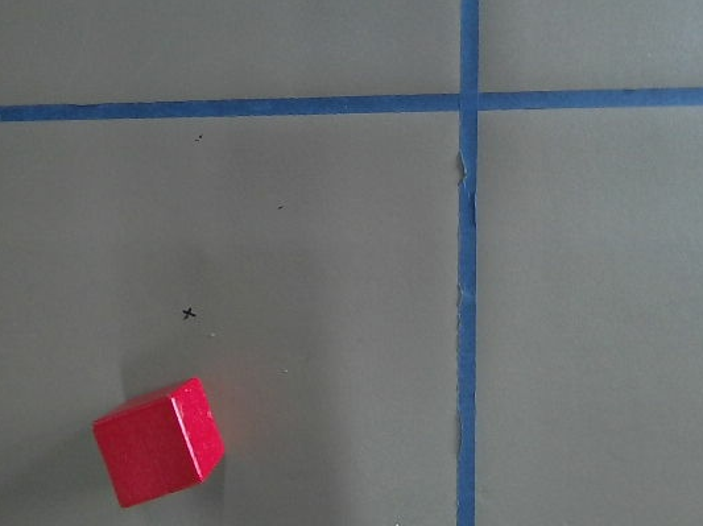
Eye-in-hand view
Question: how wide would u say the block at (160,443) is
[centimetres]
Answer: roughly 6.4 centimetres

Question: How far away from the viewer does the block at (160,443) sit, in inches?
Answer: roughly 12.7 inches

